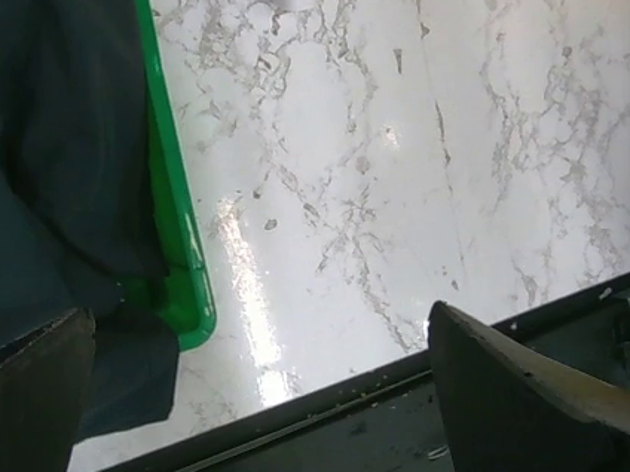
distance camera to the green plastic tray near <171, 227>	364 millimeters
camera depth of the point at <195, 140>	417 millimeters
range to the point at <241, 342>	439 millimeters
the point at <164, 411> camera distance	366 millimeters
